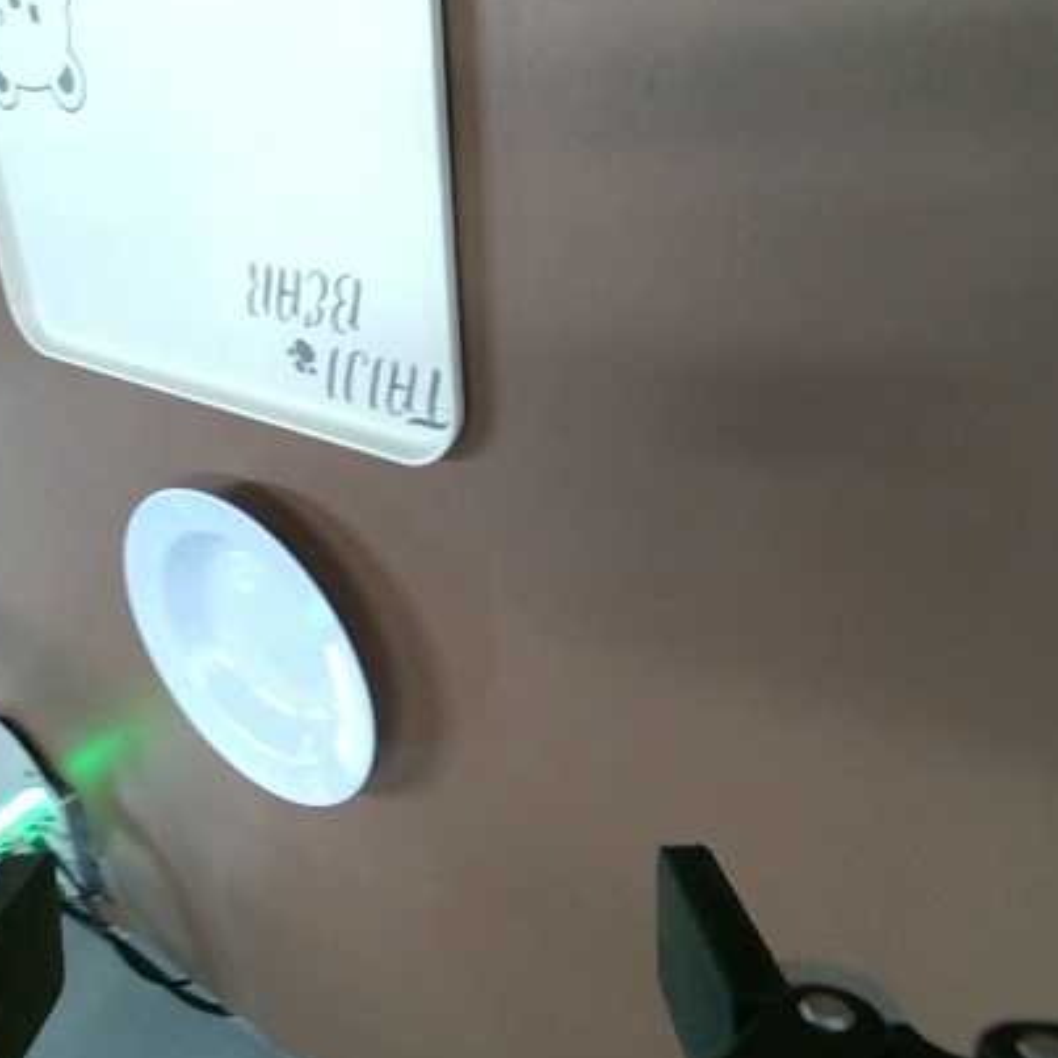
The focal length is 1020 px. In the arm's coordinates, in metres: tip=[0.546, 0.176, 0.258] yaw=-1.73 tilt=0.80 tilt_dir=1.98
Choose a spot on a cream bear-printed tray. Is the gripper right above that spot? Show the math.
Cream bear-printed tray: pixel (192, 43)
Going straight down, the gripper lands at: (900, 375)
Gap right in the image ~ -0.342 m
Gap up in the image ~ 0.083 m
Image right, in the arm's axes = (cos(yaw), sin(yaw)) = (cos(-1.73), sin(-1.73)) = (-0.159, -0.987)
Image up, in the arm's axes = (-sin(yaw), cos(yaw)) = (0.987, -0.159)
Move = gap right * image right + gap up * image up = -0.342 * (-0.159, -0.987) + 0.083 * (0.987, -0.159) = (0.136, 0.324) m
New position = tip + move = (0.546, 0.176) + (0.136, 0.324) = (0.682, 0.500) m
Distance to move = sqrt(0.136**2 + 0.324**2) = 0.351 m
Lined up (within 0.02 m)? 0.351 >= 0.02, so no
